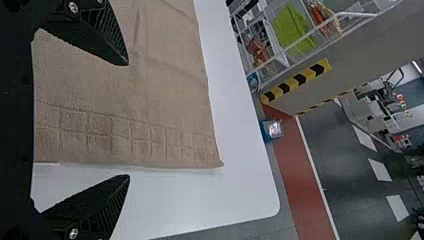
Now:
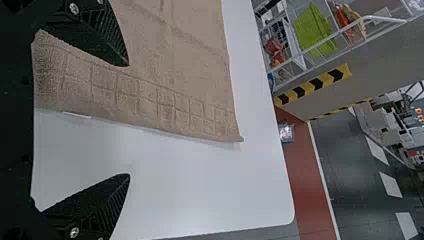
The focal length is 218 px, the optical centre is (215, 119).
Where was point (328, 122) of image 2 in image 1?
[315, 115]
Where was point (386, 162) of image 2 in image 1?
[374, 149]
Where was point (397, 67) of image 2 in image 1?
[373, 58]
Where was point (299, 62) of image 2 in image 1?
[281, 59]
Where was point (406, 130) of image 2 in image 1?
[390, 116]
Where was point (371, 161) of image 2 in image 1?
[359, 149]
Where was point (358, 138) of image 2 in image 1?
[345, 128]
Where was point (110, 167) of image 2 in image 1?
hidden
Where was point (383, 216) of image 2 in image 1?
[375, 201]
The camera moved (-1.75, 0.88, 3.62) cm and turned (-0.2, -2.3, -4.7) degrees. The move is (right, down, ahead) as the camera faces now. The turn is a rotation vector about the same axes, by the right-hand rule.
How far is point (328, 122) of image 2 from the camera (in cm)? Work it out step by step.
Match in image 1: (315, 115)
Lens distortion: small
Corrected for the turn = (315, 115) rotated by (0.2, 2.3, 4.7) degrees = (326, 123)
Shift in x = 326 - 328 = -2 px, too small to triangulate
Depth ≈ 381.0 cm
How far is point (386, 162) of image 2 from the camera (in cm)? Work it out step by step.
Match in image 1: (374, 149)
Lens distortion: small
Corrected for the turn = (374, 149) rotated by (0.2, 2.3, 4.7) degrees = (385, 163)
Shift in x = 385 - 386 = -1 px, too small to triangulate
Depth ≈ 642.9 cm
